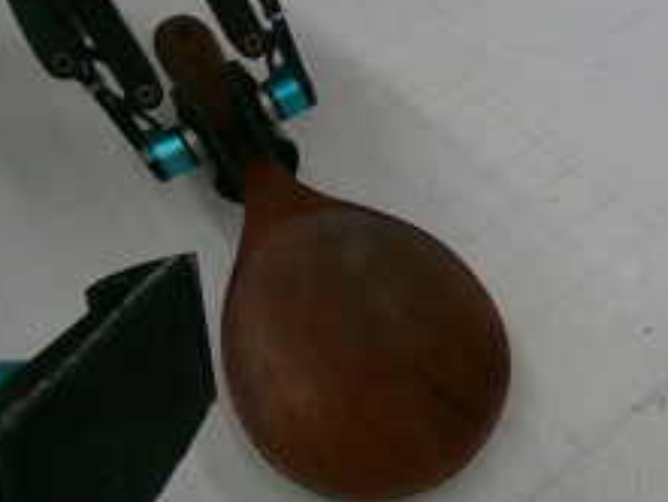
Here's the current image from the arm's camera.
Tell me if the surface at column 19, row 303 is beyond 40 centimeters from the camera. No
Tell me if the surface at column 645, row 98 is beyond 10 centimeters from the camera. Yes
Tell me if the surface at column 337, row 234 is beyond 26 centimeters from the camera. No
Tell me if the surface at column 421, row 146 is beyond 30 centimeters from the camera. No
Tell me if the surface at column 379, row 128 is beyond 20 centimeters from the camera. Yes
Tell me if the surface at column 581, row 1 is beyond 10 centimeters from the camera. Yes
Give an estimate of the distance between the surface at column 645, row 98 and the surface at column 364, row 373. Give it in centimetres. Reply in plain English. Roughly 16.3 centimeters in a straight line.
